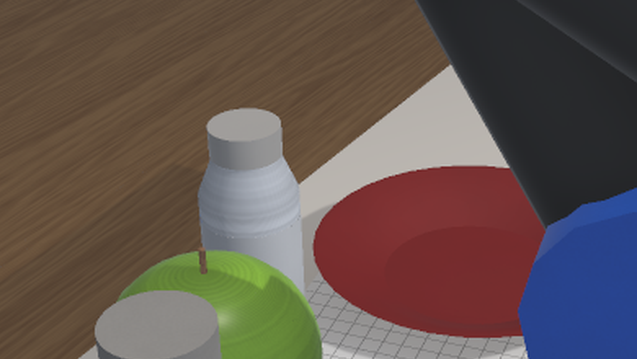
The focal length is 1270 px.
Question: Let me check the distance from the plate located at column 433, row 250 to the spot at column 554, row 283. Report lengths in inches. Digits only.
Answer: 11.0

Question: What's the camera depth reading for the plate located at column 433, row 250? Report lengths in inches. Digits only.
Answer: 23.9

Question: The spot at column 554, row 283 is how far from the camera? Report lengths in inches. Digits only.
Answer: 12.9

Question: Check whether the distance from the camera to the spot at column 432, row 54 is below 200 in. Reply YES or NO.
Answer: YES.

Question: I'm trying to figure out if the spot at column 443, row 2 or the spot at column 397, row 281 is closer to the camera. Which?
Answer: spot at column 443, row 2

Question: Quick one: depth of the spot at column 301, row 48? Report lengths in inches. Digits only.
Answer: 104.3

